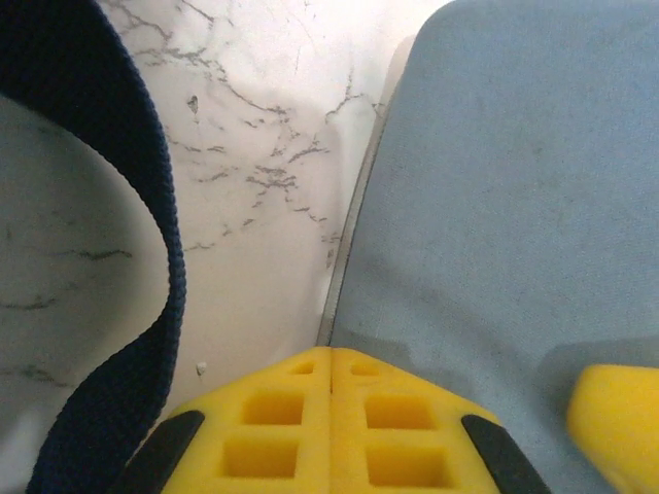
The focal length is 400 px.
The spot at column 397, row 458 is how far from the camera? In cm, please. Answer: 5.9 centimetres
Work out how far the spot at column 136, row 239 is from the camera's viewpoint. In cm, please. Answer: 7.3 centimetres
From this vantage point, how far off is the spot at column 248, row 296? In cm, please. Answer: 9.3 centimetres
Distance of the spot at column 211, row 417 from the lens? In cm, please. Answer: 6.3 centimetres
